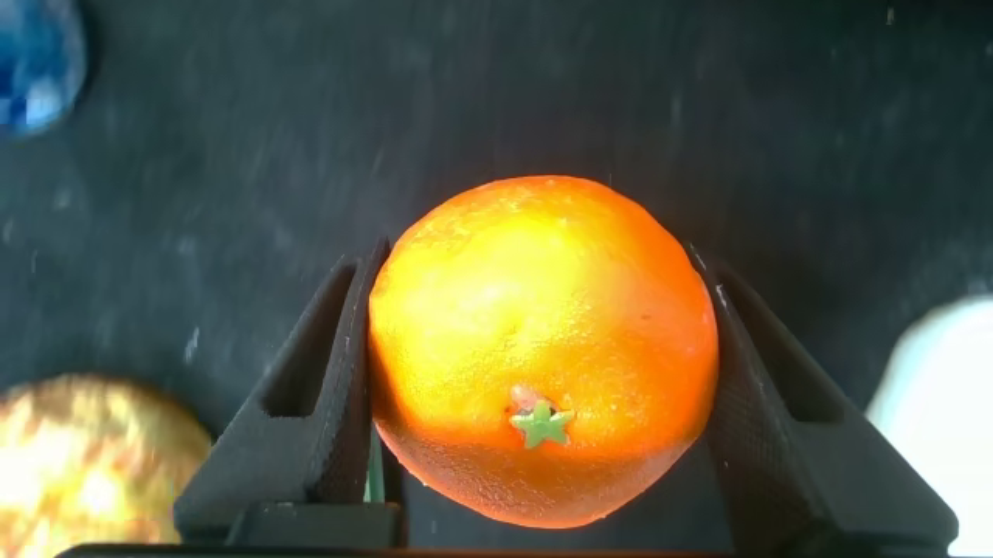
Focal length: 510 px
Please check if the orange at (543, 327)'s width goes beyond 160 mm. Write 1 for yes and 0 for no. 0
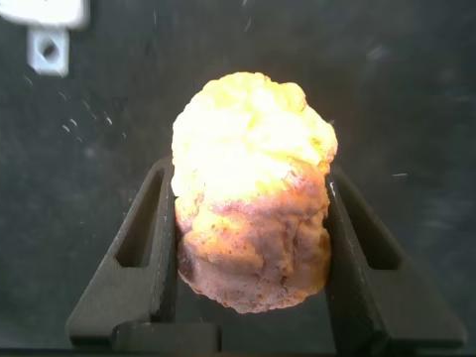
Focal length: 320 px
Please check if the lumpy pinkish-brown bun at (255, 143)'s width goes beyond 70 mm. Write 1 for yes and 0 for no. 0
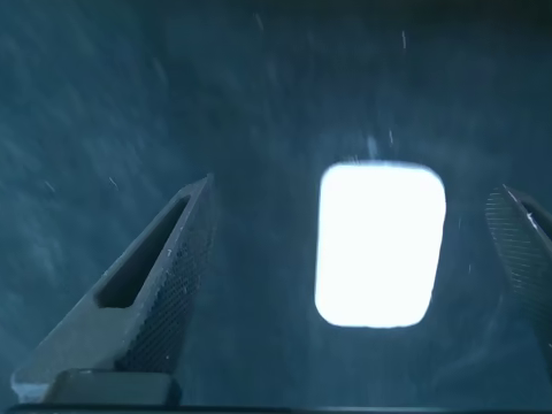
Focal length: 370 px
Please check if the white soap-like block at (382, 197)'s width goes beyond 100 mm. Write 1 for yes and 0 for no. 0
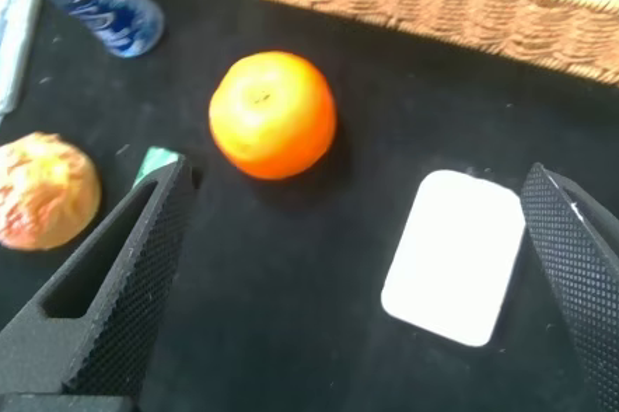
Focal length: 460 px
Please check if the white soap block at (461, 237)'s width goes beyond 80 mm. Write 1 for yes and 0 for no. 0
